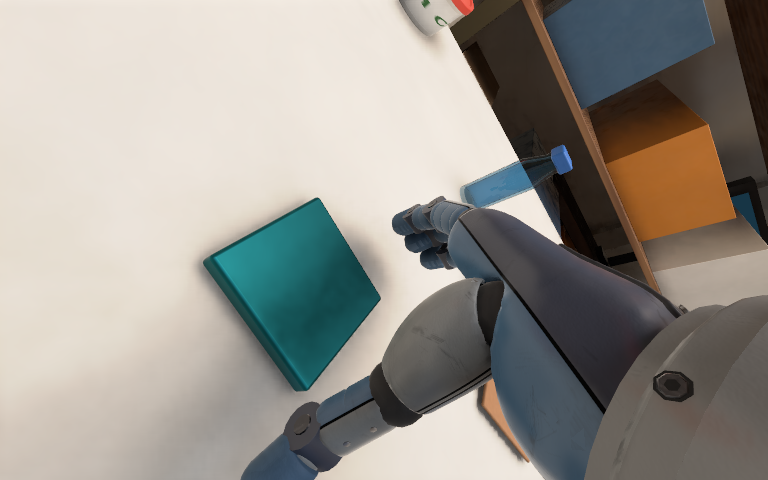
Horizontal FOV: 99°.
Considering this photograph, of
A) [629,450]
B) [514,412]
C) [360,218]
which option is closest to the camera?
[629,450]

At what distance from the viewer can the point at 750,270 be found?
3.413 ft

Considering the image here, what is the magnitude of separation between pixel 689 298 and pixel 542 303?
1.53 m

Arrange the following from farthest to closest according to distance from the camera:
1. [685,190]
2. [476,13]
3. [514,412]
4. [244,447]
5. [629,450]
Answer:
[685,190] → [476,13] → [244,447] → [514,412] → [629,450]

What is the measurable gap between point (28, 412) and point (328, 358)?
0.312 feet

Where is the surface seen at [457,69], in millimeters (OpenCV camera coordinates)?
(110, -256, 492)

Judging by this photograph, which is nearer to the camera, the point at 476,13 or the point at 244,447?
the point at 244,447

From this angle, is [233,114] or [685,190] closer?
[233,114]

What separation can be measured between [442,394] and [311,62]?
0.750 ft

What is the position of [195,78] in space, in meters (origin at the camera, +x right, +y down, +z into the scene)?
(-0.090, -0.077, 0.157)

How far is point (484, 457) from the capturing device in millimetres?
237

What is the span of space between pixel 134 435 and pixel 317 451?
0.196 feet

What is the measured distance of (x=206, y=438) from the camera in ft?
0.38

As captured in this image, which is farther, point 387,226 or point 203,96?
point 387,226

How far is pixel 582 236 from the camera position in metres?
1.55

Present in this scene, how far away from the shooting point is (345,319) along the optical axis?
0.548ft

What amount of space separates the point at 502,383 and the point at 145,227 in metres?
0.13

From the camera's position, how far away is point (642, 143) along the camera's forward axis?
98.3 cm

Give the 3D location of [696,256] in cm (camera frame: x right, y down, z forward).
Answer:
(105.4, 5.6, 110.7)

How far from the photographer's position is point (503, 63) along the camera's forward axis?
1.68 meters

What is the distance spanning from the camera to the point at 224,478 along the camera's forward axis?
0.12 m

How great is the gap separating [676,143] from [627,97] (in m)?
0.50

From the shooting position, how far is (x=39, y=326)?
0.310 ft
